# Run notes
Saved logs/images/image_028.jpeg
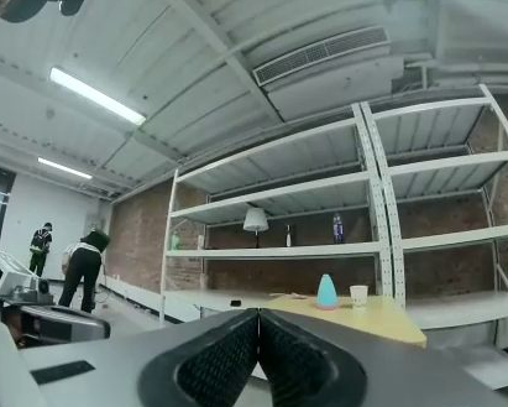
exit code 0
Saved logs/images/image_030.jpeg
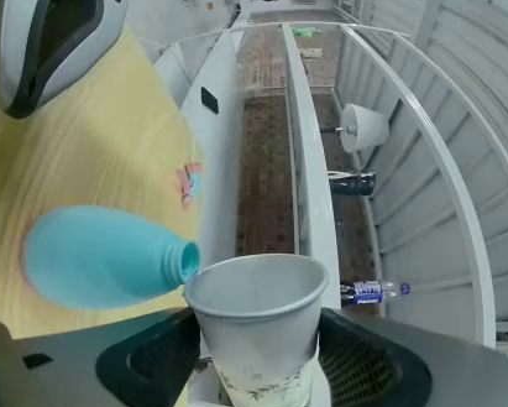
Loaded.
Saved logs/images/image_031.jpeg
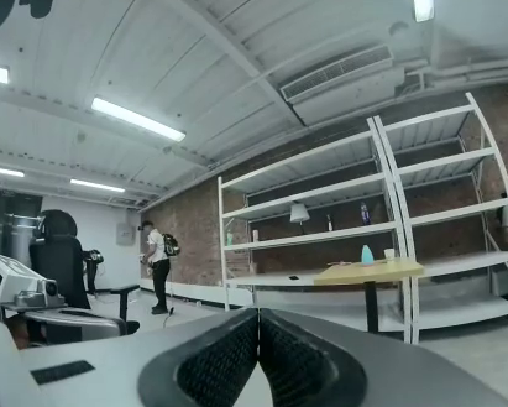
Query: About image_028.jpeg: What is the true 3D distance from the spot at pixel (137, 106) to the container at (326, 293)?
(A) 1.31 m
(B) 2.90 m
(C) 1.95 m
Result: B
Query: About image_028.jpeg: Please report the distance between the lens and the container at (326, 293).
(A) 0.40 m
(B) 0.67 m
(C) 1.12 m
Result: B
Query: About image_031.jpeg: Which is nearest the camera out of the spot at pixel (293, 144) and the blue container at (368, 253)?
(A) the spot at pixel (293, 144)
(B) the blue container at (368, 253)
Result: B
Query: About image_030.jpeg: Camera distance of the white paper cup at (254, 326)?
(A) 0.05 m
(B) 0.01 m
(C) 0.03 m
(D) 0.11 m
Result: A
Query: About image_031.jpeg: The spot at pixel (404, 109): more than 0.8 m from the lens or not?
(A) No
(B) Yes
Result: B
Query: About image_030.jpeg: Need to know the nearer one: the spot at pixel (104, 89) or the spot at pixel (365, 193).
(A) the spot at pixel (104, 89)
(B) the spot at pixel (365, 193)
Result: A
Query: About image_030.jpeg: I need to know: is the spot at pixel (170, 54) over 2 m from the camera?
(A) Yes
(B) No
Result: B
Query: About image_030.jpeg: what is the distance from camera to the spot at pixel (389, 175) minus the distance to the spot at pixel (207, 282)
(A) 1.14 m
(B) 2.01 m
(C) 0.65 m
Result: C
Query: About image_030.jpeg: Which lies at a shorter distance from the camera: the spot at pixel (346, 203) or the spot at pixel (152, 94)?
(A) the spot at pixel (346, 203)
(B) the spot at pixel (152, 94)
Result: B
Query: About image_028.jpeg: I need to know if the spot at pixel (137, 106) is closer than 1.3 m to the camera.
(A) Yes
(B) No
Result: B
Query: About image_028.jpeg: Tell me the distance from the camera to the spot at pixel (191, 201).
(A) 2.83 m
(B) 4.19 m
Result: A
